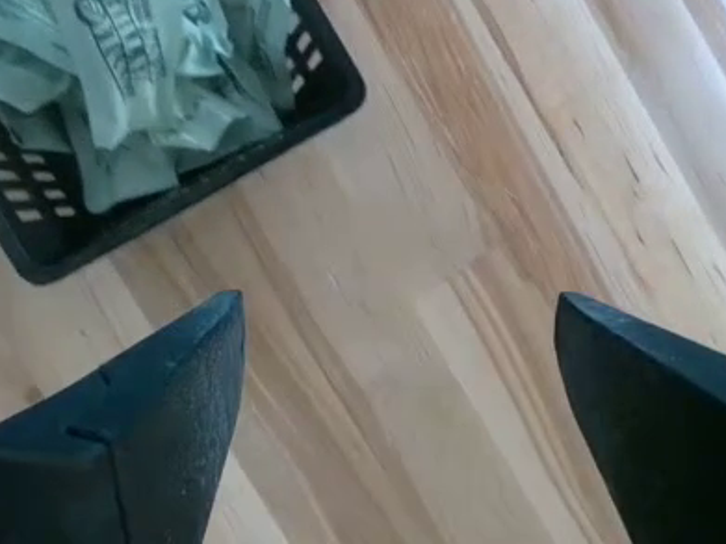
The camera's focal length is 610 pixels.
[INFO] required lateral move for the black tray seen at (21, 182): left
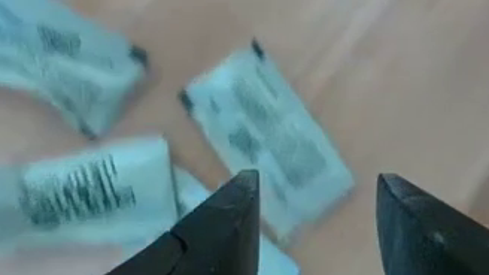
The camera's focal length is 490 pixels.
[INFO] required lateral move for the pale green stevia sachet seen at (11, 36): left
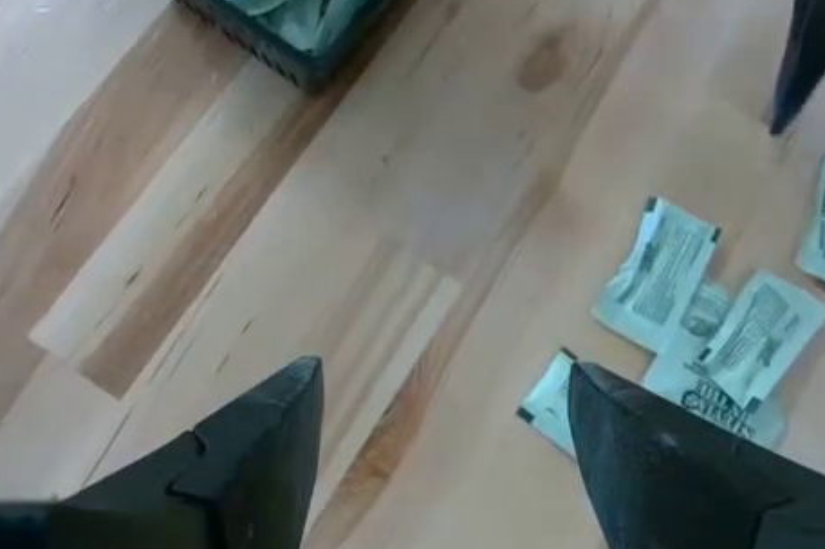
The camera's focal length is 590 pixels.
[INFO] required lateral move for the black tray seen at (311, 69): left
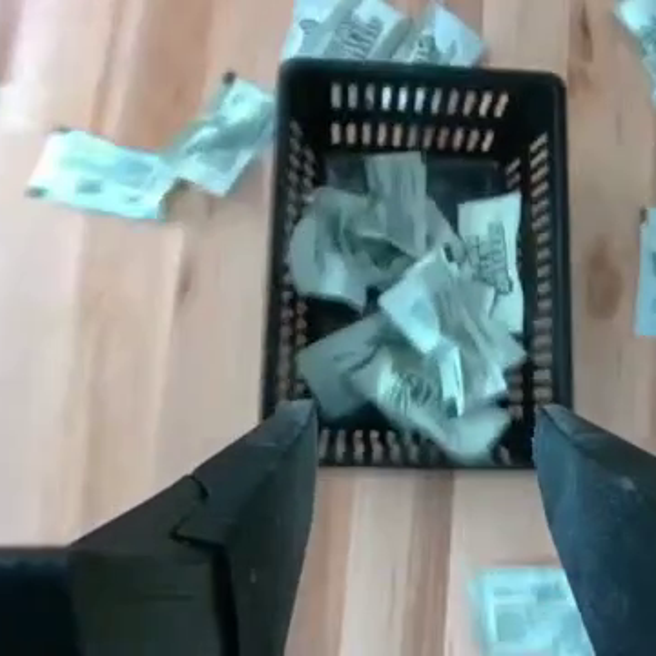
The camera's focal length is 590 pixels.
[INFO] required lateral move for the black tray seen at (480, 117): right
